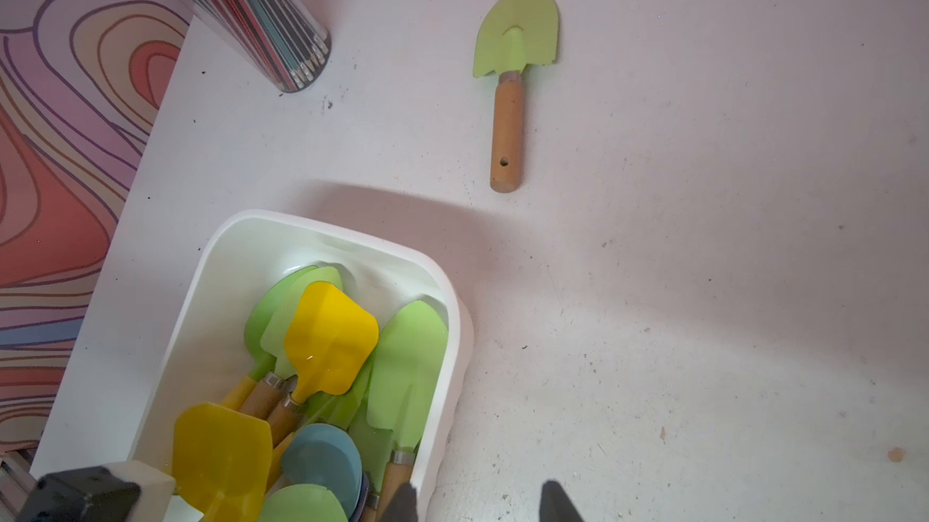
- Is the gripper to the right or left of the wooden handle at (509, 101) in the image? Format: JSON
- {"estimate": "left"}
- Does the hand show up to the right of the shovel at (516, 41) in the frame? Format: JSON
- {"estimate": false}
